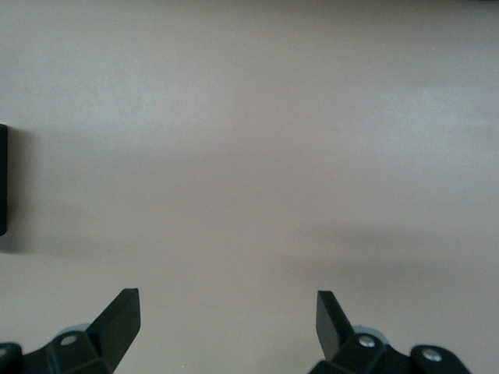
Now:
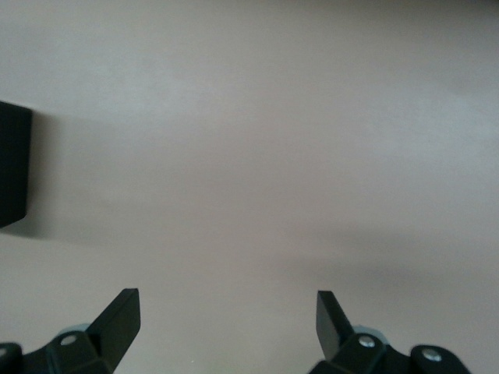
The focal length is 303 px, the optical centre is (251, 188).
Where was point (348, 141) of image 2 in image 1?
[321, 139]
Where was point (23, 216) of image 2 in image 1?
[4, 232]
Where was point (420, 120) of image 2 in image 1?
[389, 114]
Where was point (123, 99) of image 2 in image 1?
[97, 110]
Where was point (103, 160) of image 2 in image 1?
[81, 172]
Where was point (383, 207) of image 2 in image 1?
[360, 202]
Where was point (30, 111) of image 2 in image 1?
[6, 127]
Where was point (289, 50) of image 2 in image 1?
[257, 53]
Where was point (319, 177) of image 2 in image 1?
[294, 176]
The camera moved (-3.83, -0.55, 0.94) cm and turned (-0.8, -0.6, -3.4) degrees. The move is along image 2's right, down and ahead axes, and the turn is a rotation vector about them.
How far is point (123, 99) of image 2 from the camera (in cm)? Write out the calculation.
Same point in image 1: (97, 110)
Lens distortion: small
Corrected for the turn = (97, 110) rotated by (0.8, 0.6, 3.4) degrees = (105, 97)
Shift in x = 105 − 123 = -18 px
Pixels from centre = 105 − 251 = -146 px
Depth = (focal length × move right − pixels from centre × move ahead) ÷ shift = (303 × (-3.83) − (-146) × 0.94) ÷ (-18) = (-1160.49 − (-137.24)) ÷ (-18) = -1023.25 ÷ (-18) = 56.8 cm
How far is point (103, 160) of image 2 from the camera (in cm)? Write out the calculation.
Same point in image 1: (81, 172)
Lens distortion: small
Corrected for the turn = (81, 172) rotated by (0.8, 0.6, 3.4) degrees = (86, 158)
Shift in x = 86 − 103 = -17 px
Pixels from centre = 86 − 251 = -165 px
Depth = (focal length × move right − pixels from centre × move ahead) ÷ shift = (303 × (-3.83) − (-165) × 0.94) ÷ (-17) = (-1160.49 − (-155.1)) ÷ (-17) = -1005.39 ÷ (-17) = 59.1 cm
